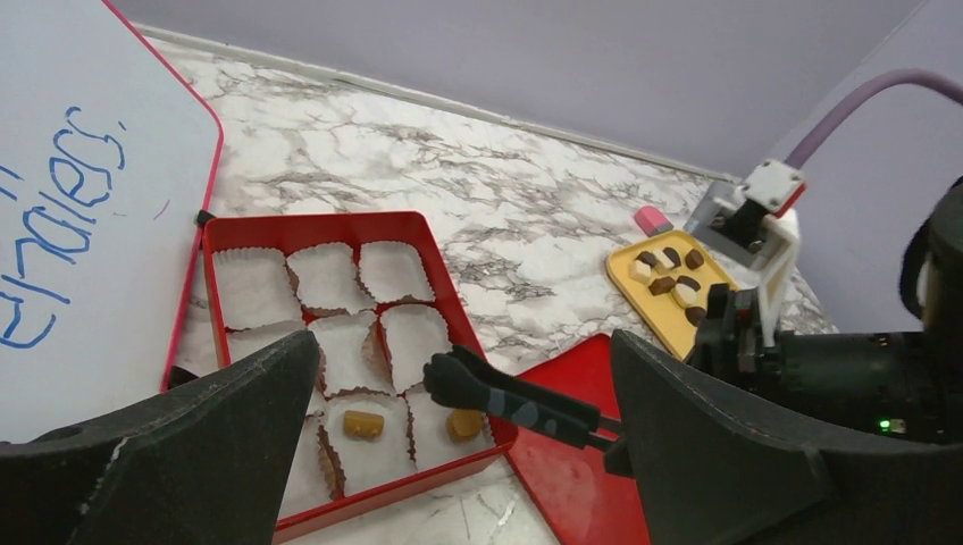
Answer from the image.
Left or right: which way does the red box at (289, 233) travel to reach the red lid at (586, 500) in this shot? Return JSON.
=> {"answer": "right"}
When the red lid at (586, 500) is moved to the red box at (289, 233), is the motion up or down in the image? Return JSON.
=> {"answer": "up"}
